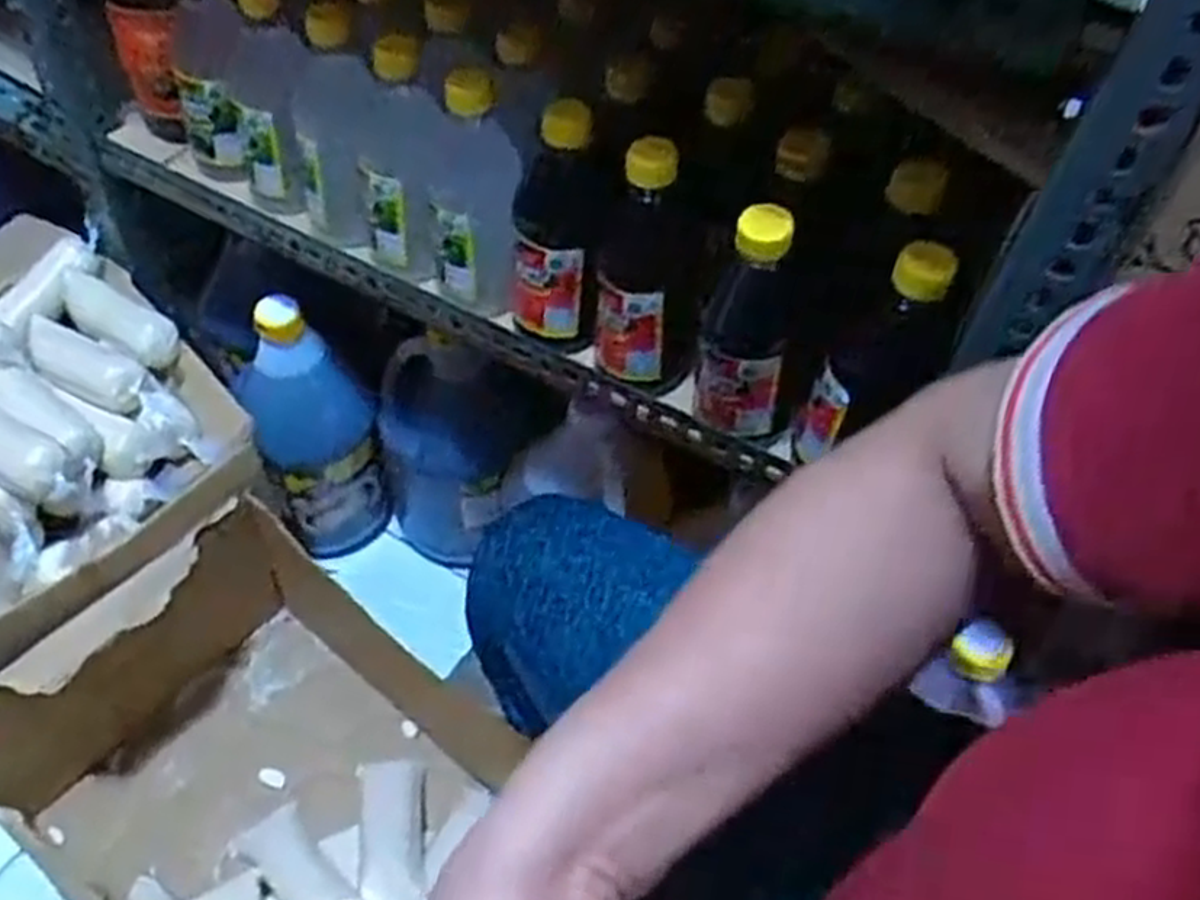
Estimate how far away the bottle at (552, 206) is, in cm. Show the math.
Edge pixels: (566, 96), (553, 345)
Physical span ≈ 16.0 cm
Span in pixels = √((566 − 553)² + (345 − 96)²) = 249 px
Focal length ≈ 1080 px
Depth = focal length × physical span ÷ span in pixels = 1080 × 16.0 ÷ 249 = 69.4 cm
